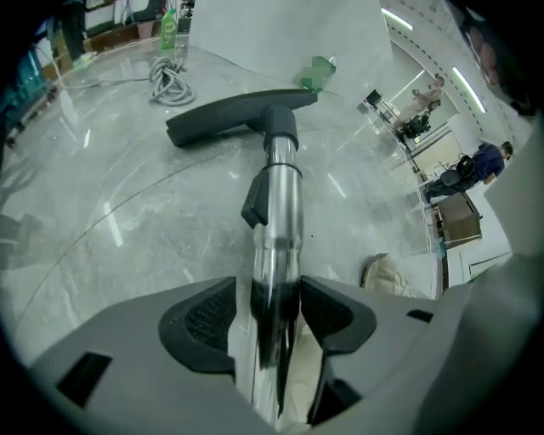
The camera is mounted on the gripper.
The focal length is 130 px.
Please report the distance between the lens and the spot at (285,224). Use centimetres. around 9.9 cm
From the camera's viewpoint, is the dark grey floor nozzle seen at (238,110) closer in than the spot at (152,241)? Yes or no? no
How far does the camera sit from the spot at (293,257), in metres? around 0.098 m
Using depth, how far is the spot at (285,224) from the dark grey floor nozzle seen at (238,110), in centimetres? around 15.8 cm
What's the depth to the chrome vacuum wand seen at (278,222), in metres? around 0.099 m
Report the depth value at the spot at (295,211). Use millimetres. around 103 mm
